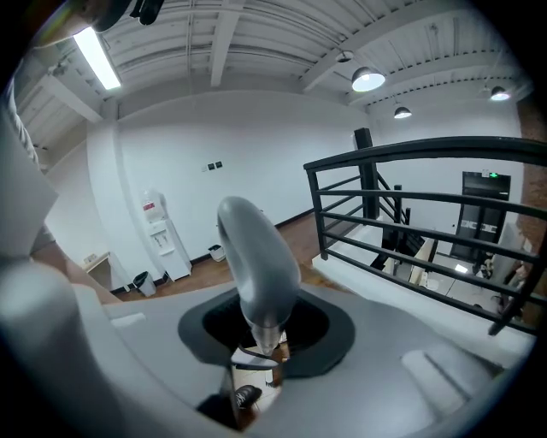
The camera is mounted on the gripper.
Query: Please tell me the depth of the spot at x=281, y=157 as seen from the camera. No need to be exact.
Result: 228 centimeters
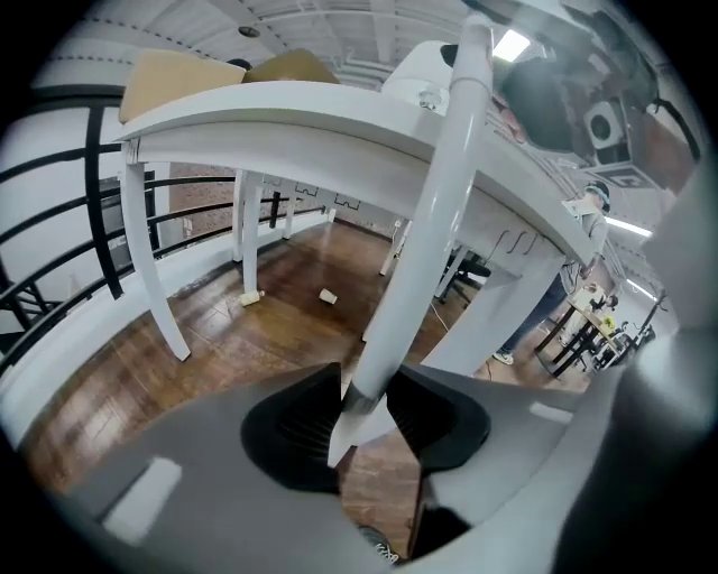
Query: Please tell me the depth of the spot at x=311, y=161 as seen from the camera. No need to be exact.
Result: 12 centimeters
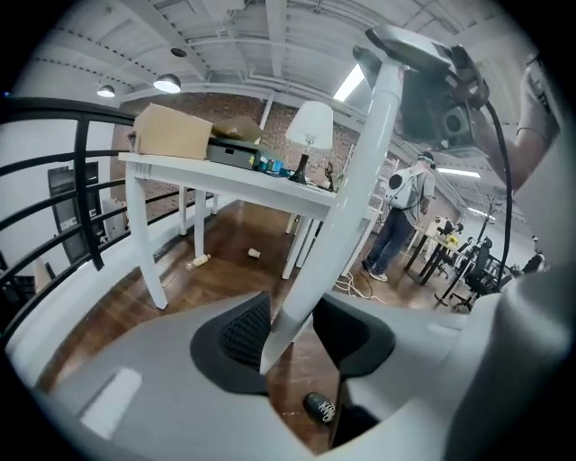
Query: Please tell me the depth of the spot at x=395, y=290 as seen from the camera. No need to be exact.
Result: 132 centimeters
